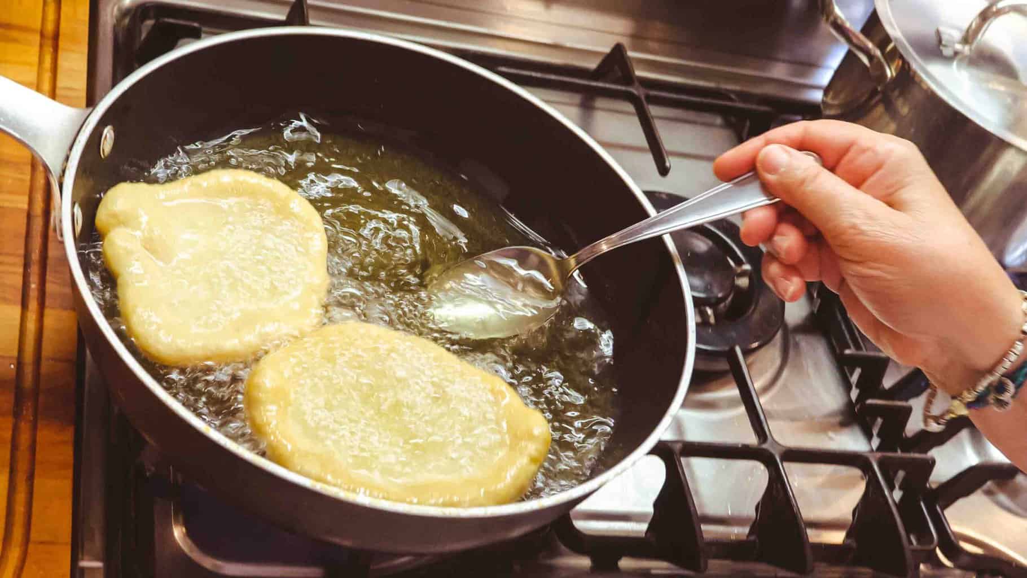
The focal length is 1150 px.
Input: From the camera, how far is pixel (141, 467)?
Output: Approximately 459 millimeters
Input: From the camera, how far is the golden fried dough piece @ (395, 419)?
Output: Approximately 460 millimeters
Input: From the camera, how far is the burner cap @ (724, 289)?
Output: Approximately 575 millimeters
